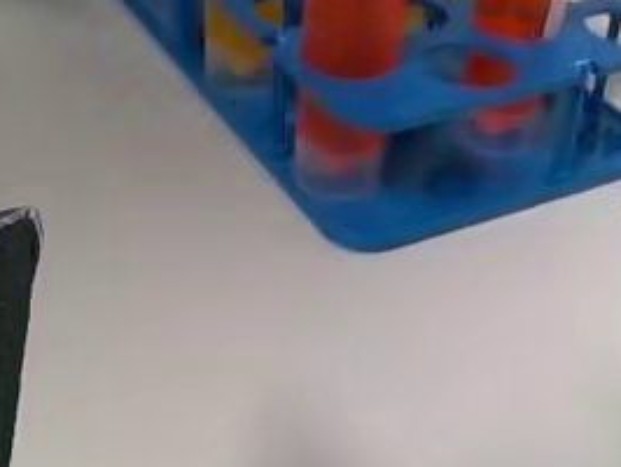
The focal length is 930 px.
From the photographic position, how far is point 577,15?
28.8cm

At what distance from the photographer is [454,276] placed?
0.874ft

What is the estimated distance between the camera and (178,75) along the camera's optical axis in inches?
13.42

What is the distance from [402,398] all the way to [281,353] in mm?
33

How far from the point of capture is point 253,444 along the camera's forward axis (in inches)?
8.36

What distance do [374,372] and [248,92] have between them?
0.122m

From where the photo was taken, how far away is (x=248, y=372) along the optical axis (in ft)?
0.758

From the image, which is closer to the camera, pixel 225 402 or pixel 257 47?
pixel 225 402

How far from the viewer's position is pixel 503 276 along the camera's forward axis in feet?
0.880

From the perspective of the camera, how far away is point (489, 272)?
0.269 m

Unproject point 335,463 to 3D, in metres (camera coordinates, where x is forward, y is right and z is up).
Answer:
(0.210, 0.005, -0.052)

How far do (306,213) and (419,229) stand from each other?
0.034 m

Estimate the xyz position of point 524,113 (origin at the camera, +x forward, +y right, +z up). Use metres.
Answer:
(0.280, 0.064, 0.036)

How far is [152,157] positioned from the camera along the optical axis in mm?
301

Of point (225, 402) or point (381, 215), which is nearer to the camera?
point (225, 402)

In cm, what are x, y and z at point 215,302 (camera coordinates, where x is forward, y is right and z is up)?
(25.0, -2.6, -1.9)

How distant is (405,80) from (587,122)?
74 mm

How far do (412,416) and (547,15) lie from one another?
0.126 meters

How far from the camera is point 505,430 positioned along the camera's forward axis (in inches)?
8.72

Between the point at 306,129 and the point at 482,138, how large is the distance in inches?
2.25
